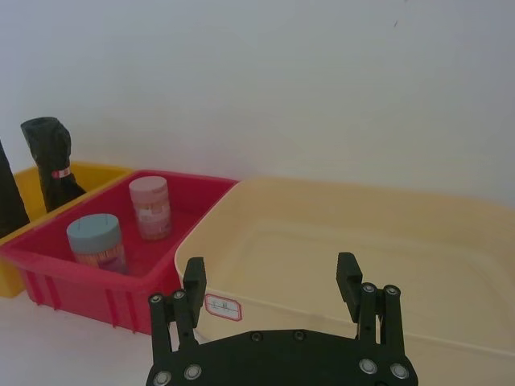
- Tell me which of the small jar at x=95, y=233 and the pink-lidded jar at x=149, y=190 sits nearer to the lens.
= small jar
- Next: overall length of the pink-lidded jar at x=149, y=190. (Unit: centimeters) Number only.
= 8.7
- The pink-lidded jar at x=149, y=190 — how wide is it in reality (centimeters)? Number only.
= 4.5
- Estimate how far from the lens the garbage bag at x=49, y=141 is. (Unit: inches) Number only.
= 16.4
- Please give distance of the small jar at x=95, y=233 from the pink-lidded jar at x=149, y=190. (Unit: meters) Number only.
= 0.111
